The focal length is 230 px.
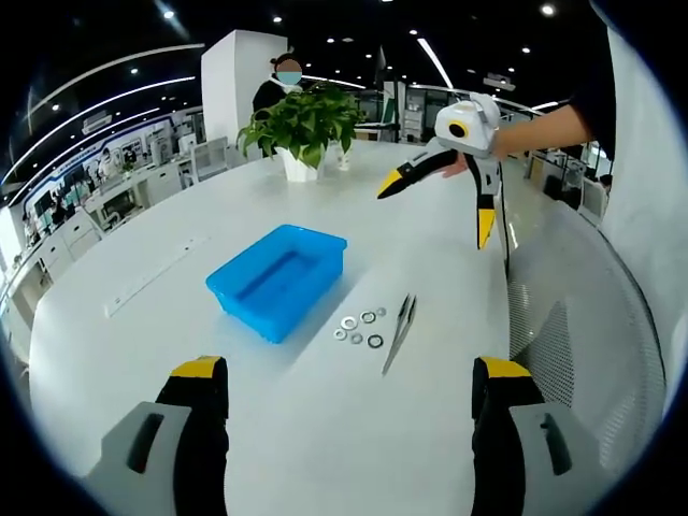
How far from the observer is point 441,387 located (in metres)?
0.189

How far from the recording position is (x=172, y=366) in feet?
0.628

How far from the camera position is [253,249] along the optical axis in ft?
1.011

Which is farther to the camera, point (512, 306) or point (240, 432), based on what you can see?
point (512, 306)

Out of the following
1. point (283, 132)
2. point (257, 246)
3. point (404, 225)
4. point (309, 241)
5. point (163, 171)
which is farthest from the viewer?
point (163, 171)

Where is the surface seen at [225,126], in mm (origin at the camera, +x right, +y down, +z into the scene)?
(-1775, -1906, 2506)

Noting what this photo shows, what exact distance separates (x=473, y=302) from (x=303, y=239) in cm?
27.2

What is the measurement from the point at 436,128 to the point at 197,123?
6263 millimetres

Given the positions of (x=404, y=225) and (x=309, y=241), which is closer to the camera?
(x=309, y=241)

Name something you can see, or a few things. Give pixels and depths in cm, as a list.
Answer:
- washers (356,338): 24.6 cm

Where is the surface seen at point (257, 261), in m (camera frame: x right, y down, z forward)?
(-0.136, 0.004, 0.320)

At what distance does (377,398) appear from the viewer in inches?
7.33

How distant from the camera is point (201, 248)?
1.312 ft

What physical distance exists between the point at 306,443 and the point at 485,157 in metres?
0.374

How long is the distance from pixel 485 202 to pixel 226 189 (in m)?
0.802

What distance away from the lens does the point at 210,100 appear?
234.4 centimetres

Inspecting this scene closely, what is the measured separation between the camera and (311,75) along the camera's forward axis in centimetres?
412.3

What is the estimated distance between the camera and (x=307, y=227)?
0.459 metres
